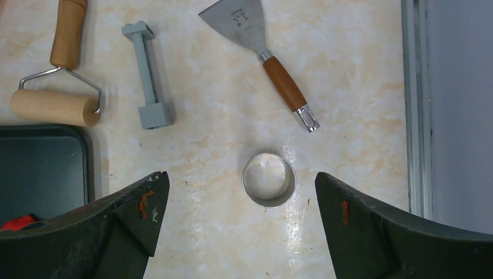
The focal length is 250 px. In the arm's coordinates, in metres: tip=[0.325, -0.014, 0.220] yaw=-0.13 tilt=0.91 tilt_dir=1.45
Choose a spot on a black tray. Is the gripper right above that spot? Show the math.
Black tray: at (45, 159)
Where the gripper would land: (243, 161)
Offset right in the picture ≈ -0.281 m
Offset up in the picture ≈ 0.001 m
Picture right, in the arm's axes = (cos(yaw), sin(yaw)) = (cos(-0.13), sin(-0.13)) = (0.992, -0.130)
Picture up, in the arm's axes = (-sin(yaw), cos(yaw)) = (0.130, 0.992)
Move = offset right * picture right + offset up * picture up = -0.281 * (0.992, -0.130) + 0.001 * (0.130, 0.992) = (-0.279, 0.038) m
Goal = tip + move = (0.325, -0.014) + (-0.279, 0.038) = (0.046, 0.024) m
Length of the move = sqrt((-0.279)^2 + 0.038^2) = 0.282 m
Lined up (within 0.02 m)? 0.282 >= 0.02, so no
